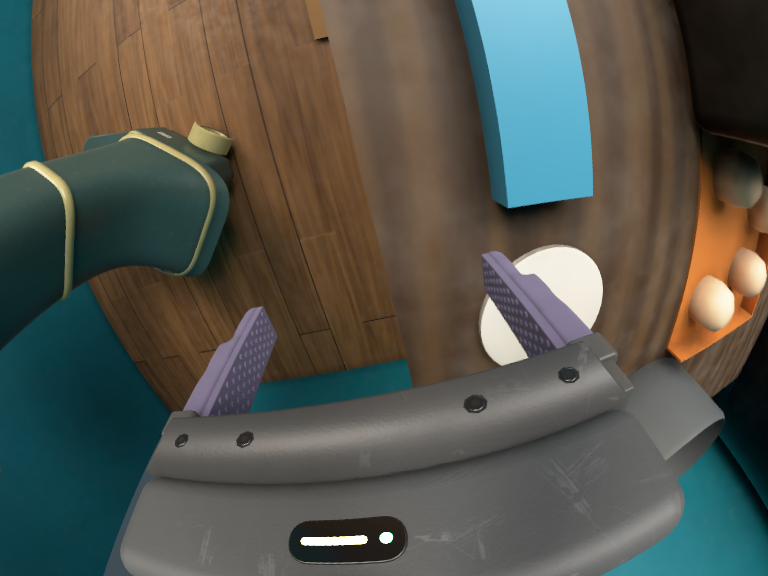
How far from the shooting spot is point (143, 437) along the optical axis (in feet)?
3.817

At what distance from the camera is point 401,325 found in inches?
8.63

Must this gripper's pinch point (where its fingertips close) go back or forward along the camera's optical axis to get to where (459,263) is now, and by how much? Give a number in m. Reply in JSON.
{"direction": "forward", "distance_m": 0.047}

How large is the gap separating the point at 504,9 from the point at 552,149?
82 mm

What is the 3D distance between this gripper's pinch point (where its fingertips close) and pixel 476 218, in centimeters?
8.6

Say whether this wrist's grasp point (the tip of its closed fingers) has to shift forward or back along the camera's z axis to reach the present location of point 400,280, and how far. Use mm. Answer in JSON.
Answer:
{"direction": "forward", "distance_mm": 51}

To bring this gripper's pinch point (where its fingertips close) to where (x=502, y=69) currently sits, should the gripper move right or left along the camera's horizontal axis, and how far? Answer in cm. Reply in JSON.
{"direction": "right", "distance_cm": 6.5}

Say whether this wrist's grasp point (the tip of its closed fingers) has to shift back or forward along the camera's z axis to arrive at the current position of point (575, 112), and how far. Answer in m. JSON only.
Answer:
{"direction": "back", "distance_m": 0.020}

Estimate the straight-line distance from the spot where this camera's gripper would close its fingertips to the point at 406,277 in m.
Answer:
0.055

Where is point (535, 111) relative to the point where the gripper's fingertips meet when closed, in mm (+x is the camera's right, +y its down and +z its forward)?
(85, -98, -19)

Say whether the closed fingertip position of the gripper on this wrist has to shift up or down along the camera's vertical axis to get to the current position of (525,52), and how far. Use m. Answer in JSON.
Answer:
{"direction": "up", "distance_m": 0.127}

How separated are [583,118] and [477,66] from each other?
66mm

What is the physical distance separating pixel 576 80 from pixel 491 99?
0.182 feet

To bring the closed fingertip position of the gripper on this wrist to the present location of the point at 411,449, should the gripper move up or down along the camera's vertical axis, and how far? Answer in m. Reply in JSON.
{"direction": "down", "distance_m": 0.024}

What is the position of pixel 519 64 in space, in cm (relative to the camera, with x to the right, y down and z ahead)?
(6.9, -11.5, 12.1)

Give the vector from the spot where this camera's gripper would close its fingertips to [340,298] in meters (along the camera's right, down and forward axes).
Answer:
(-0.154, 0.034, 0.987)

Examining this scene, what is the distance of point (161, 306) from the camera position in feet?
3.678

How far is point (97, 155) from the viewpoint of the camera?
1.468 feet

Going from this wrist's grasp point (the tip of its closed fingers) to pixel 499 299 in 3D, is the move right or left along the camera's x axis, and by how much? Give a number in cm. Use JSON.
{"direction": "right", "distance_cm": 5.5}

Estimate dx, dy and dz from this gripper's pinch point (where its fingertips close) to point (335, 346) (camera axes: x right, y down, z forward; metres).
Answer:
(-0.190, 0.231, 1.087)
